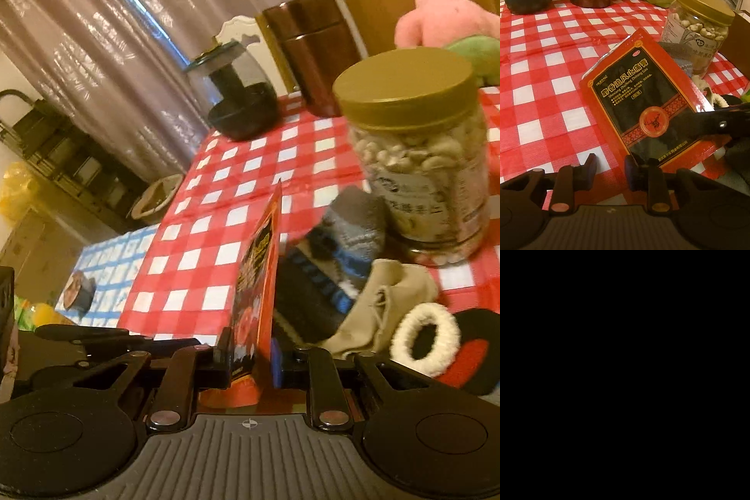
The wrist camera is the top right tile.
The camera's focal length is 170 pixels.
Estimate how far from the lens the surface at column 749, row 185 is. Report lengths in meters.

From the viewpoint of this photo, the surface at column 749, row 185 is 0.185 m away.

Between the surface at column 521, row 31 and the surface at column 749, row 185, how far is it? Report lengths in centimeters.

The segment joining the surface at column 749, row 185 and the surface at column 521, row 31 has a length of 46.0 cm.

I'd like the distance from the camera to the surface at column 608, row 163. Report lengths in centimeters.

The surface at column 608, row 163 is at a depth of 17.2 cm.

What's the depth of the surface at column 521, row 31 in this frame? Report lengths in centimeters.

The distance from the camera to the surface at column 521, row 31 is 24.7 cm.

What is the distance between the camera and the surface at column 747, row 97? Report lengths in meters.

Relative to the camera, the surface at column 747, row 97 sits at a depth of 0.259 m.

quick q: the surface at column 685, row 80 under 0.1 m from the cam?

no

